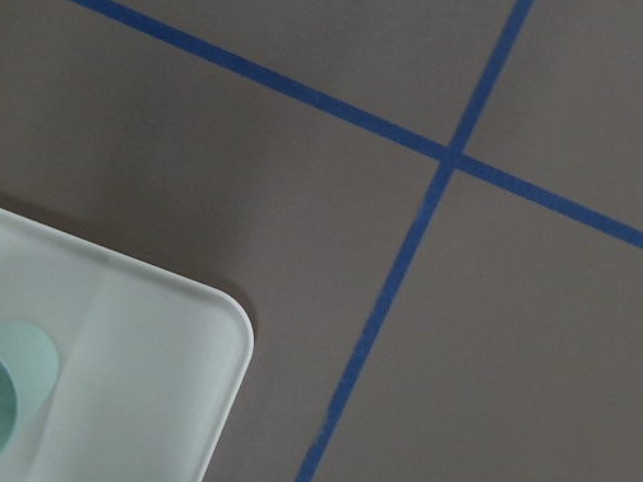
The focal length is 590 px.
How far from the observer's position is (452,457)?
1.291 ft

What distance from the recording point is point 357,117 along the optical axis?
14.74 inches

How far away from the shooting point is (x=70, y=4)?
356 millimetres

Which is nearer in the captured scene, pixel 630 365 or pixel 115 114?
pixel 115 114

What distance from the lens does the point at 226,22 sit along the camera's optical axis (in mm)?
364

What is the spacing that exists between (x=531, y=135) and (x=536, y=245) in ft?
0.231

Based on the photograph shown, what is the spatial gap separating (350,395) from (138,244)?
0.553 ft

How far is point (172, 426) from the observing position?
0.373 metres

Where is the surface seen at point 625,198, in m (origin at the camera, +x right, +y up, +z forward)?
(0.196, 0.027, 0.392)

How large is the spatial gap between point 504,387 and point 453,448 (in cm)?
5.3

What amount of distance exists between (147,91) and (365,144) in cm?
14.0

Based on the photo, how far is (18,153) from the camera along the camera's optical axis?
358 mm

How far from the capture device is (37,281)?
361mm

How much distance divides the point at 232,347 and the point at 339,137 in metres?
0.150

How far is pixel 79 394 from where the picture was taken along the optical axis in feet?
1.204

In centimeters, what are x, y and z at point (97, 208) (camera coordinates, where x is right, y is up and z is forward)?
(-14.1, 2.1, 36.4)

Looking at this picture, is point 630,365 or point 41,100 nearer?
point 41,100

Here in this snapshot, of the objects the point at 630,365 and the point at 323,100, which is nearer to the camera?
the point at 323,100

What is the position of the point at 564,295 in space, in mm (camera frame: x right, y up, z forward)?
(158, -36, 393)

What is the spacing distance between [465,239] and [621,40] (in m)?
0.159

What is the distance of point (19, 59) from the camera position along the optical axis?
355 mm
